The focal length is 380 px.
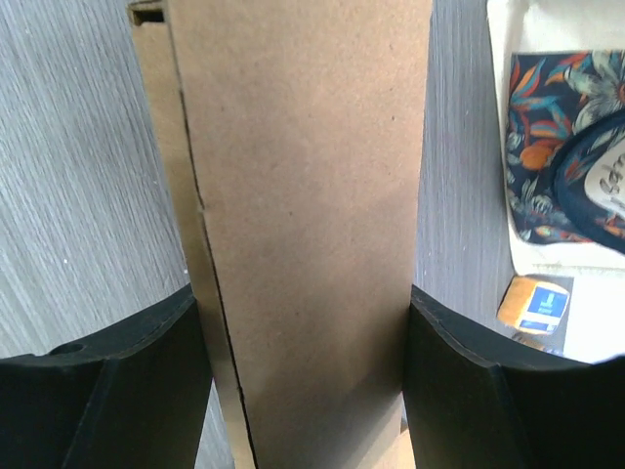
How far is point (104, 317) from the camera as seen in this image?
26.5 cm

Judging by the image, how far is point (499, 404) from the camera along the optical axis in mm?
61

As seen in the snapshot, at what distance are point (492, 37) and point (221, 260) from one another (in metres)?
0.409

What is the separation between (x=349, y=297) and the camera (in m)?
0.105

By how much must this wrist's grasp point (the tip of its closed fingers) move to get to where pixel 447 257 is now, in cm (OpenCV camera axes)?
(15.6, 0.9, 28.9)

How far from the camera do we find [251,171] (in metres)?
0.077

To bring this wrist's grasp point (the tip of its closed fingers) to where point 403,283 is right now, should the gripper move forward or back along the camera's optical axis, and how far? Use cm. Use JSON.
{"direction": "back", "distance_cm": 3.4}

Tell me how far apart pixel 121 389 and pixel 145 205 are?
21.3 cm

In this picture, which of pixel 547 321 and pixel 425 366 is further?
pixel 547 321

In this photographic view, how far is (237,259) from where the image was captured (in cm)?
8.3

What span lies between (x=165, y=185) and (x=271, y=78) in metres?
0.213

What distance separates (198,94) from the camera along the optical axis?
0.067 meters

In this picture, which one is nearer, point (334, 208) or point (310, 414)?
point (334, 208)

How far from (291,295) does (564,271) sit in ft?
1.602

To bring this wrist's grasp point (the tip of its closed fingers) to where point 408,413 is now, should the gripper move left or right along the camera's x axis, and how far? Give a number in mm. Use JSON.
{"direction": "right", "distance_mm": 32}

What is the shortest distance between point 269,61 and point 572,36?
37.1cm

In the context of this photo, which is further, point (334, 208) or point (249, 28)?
point (334, 208)

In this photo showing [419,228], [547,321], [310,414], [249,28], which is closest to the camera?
[249,28]

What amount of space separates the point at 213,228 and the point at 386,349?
0.238 ft

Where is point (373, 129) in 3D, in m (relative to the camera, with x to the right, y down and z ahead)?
(0.014, -0.024, 0.089)

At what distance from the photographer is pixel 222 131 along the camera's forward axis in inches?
2.82

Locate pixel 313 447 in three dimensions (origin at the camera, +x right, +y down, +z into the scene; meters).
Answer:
(0.000, 0.068, 0.121)

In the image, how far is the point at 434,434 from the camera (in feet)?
0.307

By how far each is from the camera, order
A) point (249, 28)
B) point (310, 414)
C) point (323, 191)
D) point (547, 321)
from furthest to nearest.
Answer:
point (547, 321) > point (310, 414) > point (323, 191) > point (249, 28)

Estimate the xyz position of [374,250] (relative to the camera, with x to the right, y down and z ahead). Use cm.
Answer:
(1.6, 0.4, 10.4)

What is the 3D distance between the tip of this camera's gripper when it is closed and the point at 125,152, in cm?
16.8

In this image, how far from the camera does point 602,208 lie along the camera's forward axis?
312 millimetres
